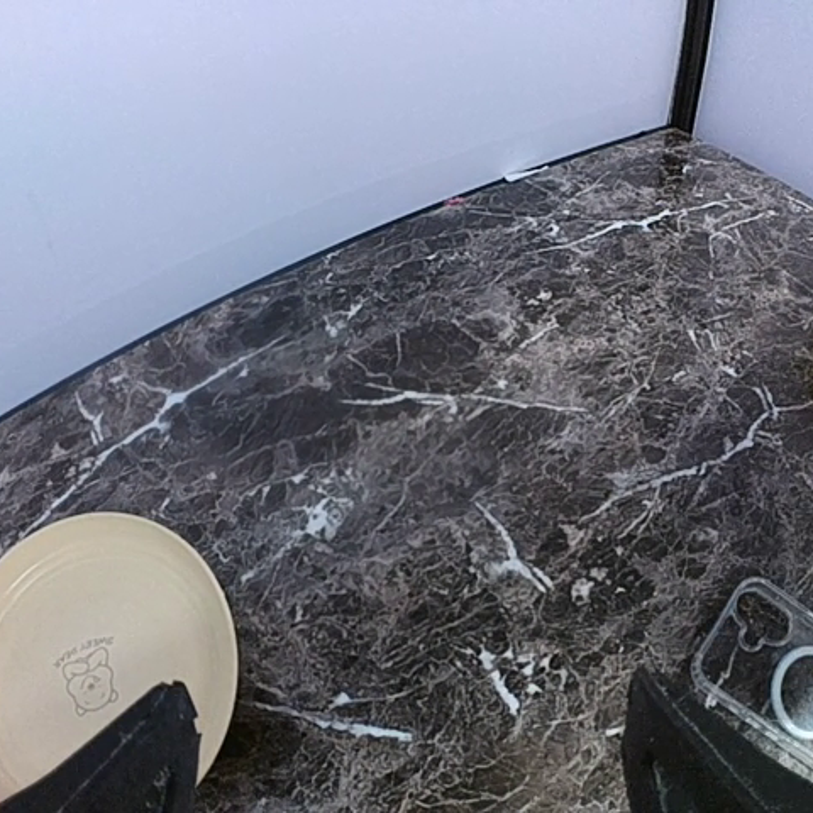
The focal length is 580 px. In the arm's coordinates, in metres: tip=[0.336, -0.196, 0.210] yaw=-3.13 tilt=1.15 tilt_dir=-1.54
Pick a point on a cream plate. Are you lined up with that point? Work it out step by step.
Cream plate: at (92, 651)
Going straight down, the gripper lands at: (433, 794)
Offset right in the picture ≈ -0.196 m
Offset up in the picture ≈ 0.067 m
Picture right, in the arm's axes = (cos(yaw), sin(yaw)) = (cos(-3.13), sin(-3.13)) = (-1.000, -0.012)
Picture up, in the arm's axes = (-sin(yaw), cos(yaw)) = (0.012, -1.000)
Move = offset right · picture right + offset up · picture up = -0.196 · (-1.000, -0.012) + 0.067 · (0.012, -1.000) = (0.197, -0.065) m
Target = tip + move = (0.336, -0.196) + (0.197, -0.065) = (0.533, -0.261) m
Distance to move = √(0.197² + (-0.065)²) = 0.207 m
Lined up (within 0.02 m)? 0.207 ≥ 0.02, so no
